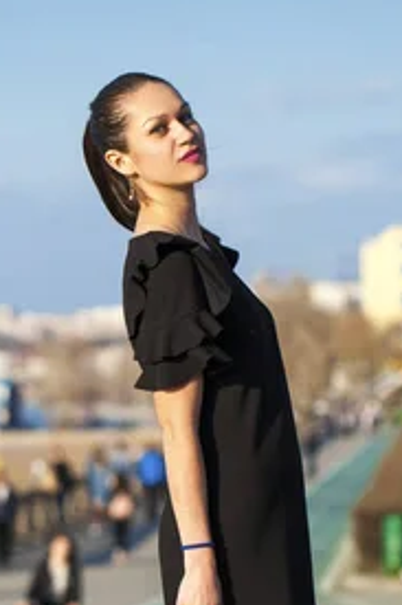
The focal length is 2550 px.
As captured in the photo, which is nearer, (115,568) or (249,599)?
(249,599)

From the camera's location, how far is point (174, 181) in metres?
5.12

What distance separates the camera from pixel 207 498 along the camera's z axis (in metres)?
4.90

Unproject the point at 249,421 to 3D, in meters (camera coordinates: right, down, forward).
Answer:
(0.09, 0.23, 4.96)

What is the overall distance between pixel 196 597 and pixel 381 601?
1068 inches

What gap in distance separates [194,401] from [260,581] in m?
0.37

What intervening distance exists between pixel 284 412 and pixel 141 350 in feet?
1.05

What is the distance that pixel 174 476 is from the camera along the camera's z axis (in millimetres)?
4895

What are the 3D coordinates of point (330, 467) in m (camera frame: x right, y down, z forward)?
(3.85, 4.88, 75.55)

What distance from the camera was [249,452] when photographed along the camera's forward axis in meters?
4.94

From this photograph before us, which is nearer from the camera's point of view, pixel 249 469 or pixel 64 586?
pixel 249 469

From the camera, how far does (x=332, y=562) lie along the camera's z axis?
37.1 meters

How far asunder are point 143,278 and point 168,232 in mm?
128

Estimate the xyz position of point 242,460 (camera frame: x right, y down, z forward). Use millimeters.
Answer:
(81, 306, 4937)

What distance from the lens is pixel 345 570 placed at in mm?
35364

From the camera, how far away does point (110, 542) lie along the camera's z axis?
43091 mm

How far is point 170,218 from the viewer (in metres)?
5.14

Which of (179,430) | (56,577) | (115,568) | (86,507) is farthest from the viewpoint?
(86,507)

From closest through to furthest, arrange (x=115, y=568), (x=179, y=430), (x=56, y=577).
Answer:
1. (x=179, y=430)
2. (x=56, y=577)
3. (x=115, y=568)

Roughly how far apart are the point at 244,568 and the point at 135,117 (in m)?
0.94

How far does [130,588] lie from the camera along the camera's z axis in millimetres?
33440

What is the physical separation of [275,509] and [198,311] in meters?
0.41
